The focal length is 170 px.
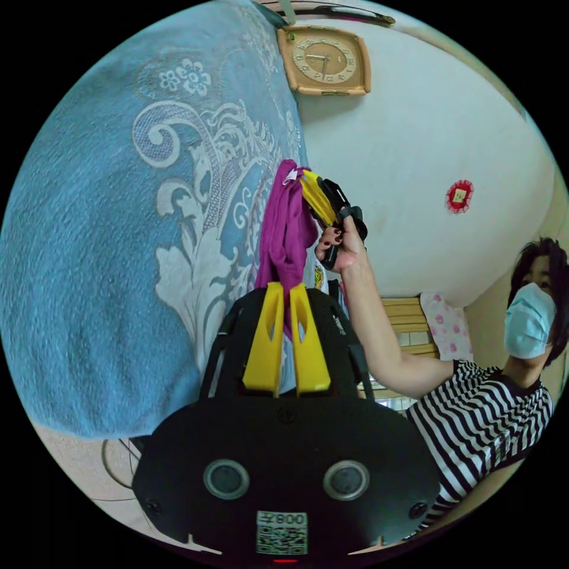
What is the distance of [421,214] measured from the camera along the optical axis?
0.96 m

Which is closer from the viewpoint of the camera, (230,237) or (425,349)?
(230,237)

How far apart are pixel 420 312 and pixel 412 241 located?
1.22 m

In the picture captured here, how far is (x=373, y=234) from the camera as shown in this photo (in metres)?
1.25

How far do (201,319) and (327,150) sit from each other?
3.526 feet

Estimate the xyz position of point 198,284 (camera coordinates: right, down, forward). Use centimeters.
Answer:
(-5.9, -0.4, 10.3)

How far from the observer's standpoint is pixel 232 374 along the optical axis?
2.54 inches

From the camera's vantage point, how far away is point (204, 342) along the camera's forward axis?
103 mm

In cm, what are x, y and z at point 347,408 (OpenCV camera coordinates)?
(2.1, 4.1, 4.8)

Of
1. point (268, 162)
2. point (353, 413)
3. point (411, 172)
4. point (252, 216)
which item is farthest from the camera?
point (411, 172)

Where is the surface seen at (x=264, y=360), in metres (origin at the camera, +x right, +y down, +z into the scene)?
(-0.010, 0.032, 0.072)

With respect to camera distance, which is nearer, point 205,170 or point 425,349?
point 205,170

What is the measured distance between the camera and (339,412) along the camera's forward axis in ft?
0.15

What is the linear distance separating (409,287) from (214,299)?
7.947ft

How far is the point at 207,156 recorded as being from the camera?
0.10 m

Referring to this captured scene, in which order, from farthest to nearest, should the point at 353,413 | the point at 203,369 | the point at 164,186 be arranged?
the point at 203,369
the point at 164,186
the point at 353,413

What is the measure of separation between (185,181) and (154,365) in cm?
10.9

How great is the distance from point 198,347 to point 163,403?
0.140 ft

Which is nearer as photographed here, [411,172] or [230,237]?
[230,237]

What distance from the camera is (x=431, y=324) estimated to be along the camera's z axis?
170.3 cm

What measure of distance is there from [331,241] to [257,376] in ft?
0.94

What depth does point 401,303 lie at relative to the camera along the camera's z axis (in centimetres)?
199.8

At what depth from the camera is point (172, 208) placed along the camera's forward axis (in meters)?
0.08
